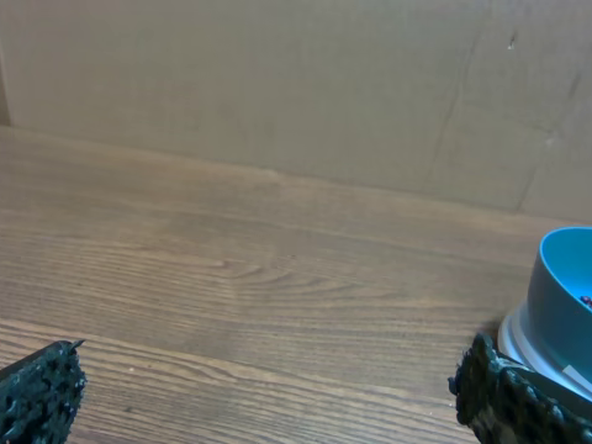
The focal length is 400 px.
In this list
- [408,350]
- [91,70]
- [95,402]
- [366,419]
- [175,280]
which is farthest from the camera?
[91,70]

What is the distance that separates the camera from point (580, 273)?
0.356 metres

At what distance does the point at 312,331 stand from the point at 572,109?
48.2 centimetres

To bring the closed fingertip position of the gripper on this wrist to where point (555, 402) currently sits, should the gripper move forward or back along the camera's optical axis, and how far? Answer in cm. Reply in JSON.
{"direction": "back", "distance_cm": 2.5}

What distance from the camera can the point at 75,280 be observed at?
34.3 centimetres

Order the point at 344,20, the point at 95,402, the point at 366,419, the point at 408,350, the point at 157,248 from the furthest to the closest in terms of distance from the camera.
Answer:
1. the point at 344,20
2. the point at 157,248
3. the point at 408,350
4. the point at 366,419
5. the point at 95,402

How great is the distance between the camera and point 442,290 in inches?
16.19

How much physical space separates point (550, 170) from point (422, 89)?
0.747 ft

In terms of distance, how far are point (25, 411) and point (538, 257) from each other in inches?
12.65

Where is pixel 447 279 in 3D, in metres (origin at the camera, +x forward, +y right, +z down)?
(0.430, 0.159, 0.061)

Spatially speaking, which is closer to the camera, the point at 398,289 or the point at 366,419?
the point at 366,419

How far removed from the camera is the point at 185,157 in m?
0.616

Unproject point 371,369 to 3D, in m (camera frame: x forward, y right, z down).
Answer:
(0.309, 0.058, 0.113)

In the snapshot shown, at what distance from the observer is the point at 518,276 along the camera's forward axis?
0.457 meters

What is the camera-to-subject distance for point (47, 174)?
0.503 m

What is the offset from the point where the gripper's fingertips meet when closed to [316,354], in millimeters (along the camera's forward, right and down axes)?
(218, 21, 70)

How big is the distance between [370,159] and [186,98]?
0.937ft

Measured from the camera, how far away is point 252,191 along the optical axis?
0.546 meters

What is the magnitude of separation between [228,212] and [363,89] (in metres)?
0.254

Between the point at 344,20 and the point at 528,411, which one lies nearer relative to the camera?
the point at 528,411

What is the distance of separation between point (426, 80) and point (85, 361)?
509mm

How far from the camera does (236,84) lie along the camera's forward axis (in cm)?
56.3

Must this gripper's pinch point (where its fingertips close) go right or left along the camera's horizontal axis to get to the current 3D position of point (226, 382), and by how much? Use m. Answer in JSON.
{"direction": "left", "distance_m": 0.044}

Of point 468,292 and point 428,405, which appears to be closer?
point 428,405

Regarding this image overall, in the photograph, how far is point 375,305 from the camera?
0.376 m

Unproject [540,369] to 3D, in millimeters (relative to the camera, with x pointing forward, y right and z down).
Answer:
(295, 177, 107)

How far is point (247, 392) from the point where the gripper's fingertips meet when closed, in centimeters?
20.0
